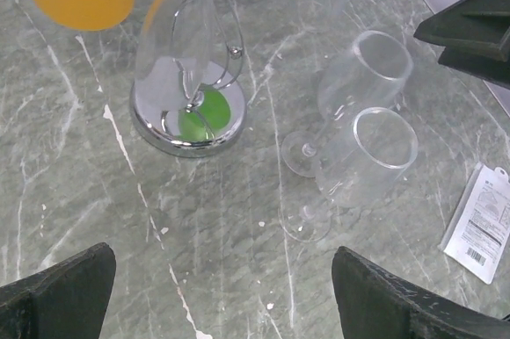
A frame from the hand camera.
grip width for the white tag (meters) = 0.08
